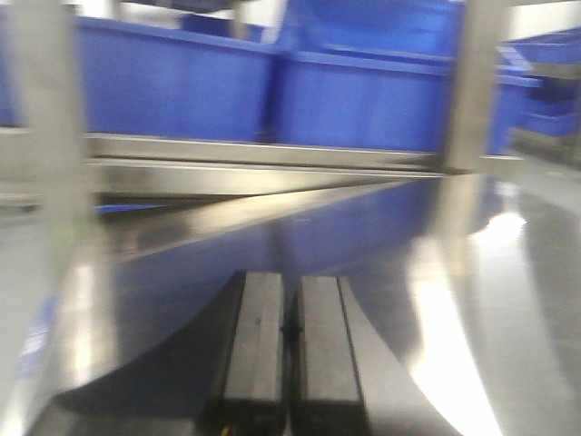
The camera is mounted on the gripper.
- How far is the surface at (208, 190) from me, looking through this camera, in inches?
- Roughly 26.1 inches.
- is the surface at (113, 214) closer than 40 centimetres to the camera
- Nope.
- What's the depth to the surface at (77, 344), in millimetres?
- Roughly 345 millimetres.
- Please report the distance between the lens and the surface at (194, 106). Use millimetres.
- Roughly 713 millimetres.
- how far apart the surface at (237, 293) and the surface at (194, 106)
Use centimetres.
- Roughly 64.6 centimetres.
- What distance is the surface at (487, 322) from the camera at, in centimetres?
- Roughly 37.3 centimetres.
